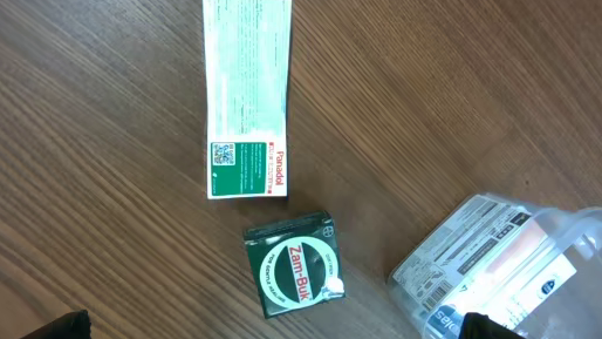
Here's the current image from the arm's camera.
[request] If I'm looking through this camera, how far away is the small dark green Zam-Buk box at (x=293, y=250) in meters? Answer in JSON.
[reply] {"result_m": 0.257}
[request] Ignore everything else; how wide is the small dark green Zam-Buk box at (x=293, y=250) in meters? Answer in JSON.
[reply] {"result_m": 0.060}
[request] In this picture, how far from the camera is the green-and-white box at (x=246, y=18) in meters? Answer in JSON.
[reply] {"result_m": 0.215}
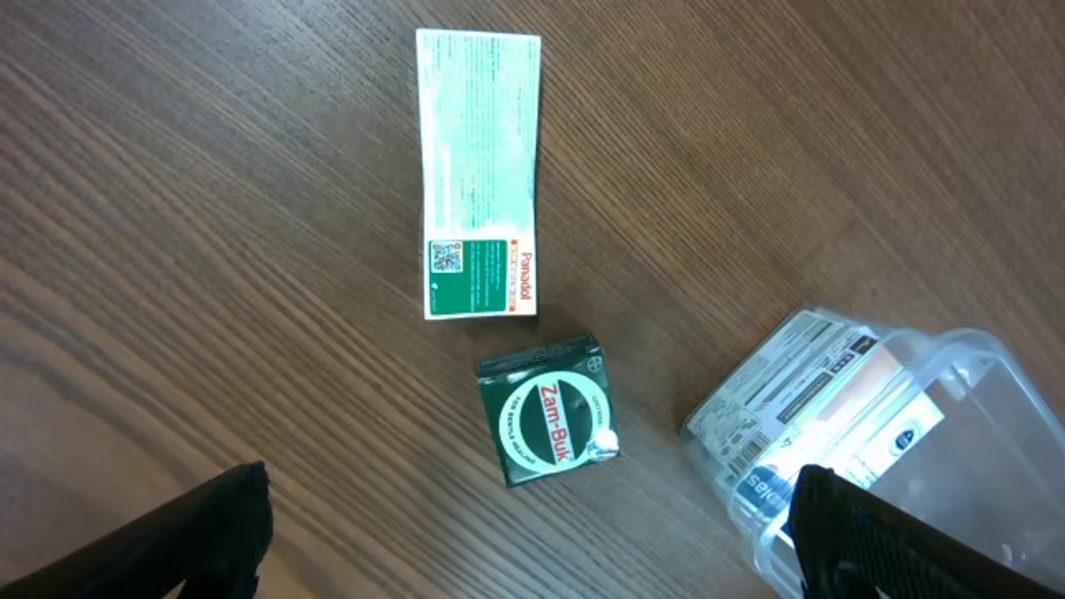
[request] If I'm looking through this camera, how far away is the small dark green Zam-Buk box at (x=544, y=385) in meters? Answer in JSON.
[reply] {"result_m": 0.257}
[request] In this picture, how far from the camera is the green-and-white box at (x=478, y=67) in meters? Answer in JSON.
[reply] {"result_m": 0.219}
